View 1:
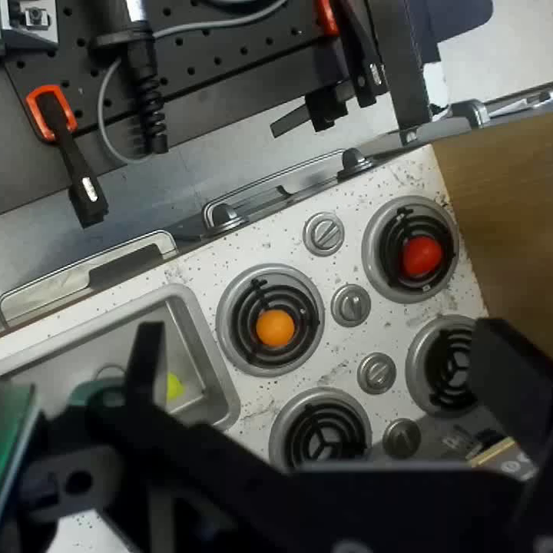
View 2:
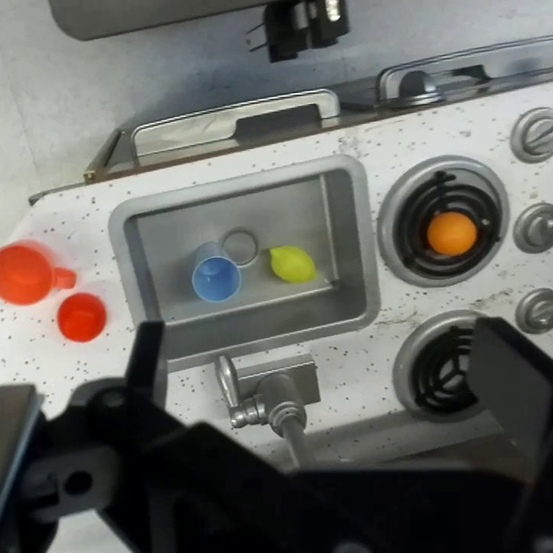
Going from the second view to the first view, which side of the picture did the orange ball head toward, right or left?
left
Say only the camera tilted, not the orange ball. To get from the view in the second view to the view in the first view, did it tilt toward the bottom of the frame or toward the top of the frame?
toward the top of the frame
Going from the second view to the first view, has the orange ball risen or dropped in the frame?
dropped
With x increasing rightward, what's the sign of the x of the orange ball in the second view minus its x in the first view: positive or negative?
positive
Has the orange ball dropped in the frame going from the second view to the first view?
yes
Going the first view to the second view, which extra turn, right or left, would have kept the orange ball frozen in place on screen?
right
